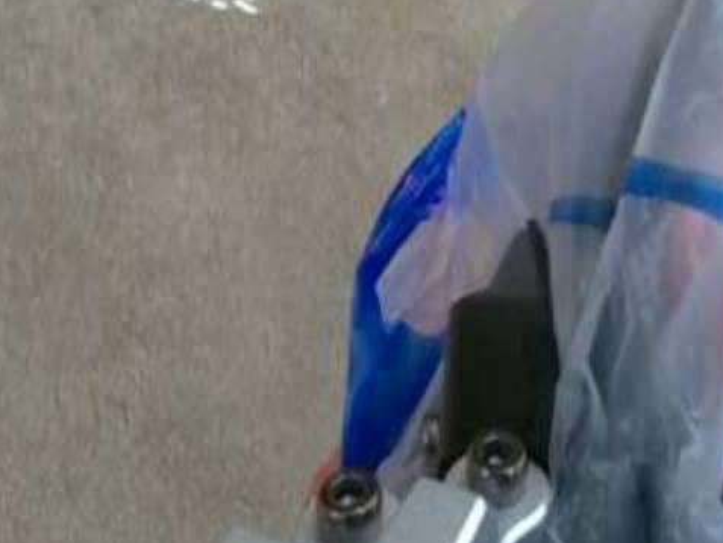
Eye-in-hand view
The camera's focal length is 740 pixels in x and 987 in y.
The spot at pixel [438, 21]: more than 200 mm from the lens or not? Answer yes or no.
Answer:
yes
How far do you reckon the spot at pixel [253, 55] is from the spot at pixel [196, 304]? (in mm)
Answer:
About 129 mm.
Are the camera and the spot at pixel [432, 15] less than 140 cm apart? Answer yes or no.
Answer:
yes
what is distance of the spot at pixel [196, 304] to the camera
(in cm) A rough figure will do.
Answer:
The depth is 44 cm.
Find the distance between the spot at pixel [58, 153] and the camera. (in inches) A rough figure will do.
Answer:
Close to 17 in.
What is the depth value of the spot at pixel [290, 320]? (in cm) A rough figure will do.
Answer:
I'd say 46 cm.
